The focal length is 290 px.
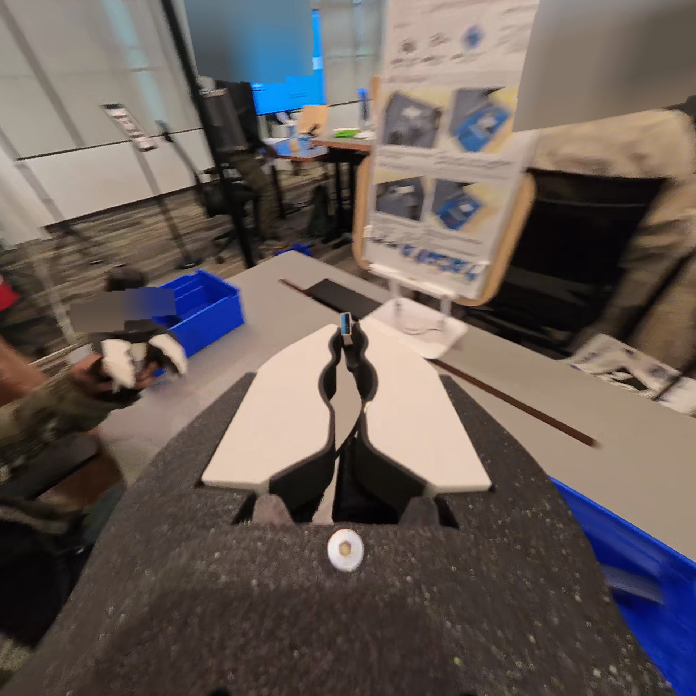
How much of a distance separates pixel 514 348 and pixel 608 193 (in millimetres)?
590

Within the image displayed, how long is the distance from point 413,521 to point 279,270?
3.464 ft

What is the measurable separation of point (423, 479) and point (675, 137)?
120.5 centimetres

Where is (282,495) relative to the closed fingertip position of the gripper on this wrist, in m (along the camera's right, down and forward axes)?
(-0.015, 0.043, -0.078)

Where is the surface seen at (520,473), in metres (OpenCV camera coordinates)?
(0.039, 0.028, 0.066)

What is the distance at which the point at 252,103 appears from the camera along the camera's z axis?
3000 millimetres

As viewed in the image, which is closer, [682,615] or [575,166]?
[682,615]

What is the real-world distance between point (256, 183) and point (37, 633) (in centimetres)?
278.1

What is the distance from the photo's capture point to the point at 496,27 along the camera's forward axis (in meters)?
0.395

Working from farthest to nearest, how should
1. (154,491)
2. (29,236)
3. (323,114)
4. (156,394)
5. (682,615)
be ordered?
1. (29,236)
2. (323,114)
3. (156,394)
4. (682,615)
5. (154,491)

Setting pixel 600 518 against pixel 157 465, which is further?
pixel 600 518

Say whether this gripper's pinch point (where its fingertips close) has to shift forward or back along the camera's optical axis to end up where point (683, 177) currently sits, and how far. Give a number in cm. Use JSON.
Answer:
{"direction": "forward", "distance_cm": 62.1}

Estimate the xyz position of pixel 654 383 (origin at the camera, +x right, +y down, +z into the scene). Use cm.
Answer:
(127.7, 14.7, 121.8)

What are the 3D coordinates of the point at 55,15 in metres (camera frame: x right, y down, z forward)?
(-3.199, -3.635, 3.195)

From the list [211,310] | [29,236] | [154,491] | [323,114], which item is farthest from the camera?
[29,236]

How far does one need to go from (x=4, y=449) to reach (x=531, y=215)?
1445 mm

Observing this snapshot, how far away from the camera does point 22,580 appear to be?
375mm

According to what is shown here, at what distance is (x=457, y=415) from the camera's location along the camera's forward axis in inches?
3.17

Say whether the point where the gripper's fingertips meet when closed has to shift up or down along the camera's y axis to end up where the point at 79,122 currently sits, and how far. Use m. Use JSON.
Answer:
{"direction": "up", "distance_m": 2.817}

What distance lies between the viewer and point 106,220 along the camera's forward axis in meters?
4.013

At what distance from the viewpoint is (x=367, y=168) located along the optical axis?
600 millimetres

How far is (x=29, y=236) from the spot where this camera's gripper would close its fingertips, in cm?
541.1

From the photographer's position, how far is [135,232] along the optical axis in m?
3.587

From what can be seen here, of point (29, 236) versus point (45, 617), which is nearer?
point (45, 617)

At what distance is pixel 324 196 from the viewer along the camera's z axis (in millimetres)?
2835

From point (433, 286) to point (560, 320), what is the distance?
885 mm

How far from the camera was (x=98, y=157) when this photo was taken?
3885 millimetres
